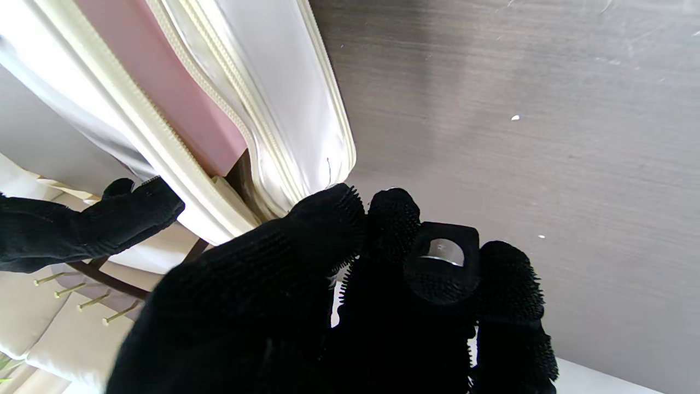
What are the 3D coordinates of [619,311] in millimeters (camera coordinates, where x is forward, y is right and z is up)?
(298, 281, -103)

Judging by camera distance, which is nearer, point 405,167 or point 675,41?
point 675,41

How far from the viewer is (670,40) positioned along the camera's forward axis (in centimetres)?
12.2

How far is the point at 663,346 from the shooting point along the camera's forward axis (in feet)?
1.050

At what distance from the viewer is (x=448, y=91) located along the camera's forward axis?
0.179m

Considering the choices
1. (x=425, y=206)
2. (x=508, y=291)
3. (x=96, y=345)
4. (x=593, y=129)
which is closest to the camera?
(x=508, y=291)

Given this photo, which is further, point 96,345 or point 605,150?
point 96,345

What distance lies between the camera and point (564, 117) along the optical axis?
0.541 ft

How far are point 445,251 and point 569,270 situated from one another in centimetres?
25.8

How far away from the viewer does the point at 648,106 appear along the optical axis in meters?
0.145

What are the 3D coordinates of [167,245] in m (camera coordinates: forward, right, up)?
(0.612, -0.358, -0.074)

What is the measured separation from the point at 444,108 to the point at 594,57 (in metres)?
0.074

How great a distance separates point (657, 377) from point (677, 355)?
0.097 m

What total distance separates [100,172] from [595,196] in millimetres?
748

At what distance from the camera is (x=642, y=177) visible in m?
0.175

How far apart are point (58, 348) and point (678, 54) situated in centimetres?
78.6

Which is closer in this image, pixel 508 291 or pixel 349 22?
pixel 508 291

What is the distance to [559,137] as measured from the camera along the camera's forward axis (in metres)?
0.175

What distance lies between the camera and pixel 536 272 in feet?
0.975

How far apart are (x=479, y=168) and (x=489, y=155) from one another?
0.015 m

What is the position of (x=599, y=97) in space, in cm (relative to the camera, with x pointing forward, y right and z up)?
(15.0, 13.1, 5.7)

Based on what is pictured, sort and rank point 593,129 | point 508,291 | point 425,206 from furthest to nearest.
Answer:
point 425,206
point 593,129
point 508,291

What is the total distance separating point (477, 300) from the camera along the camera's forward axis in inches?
3.81
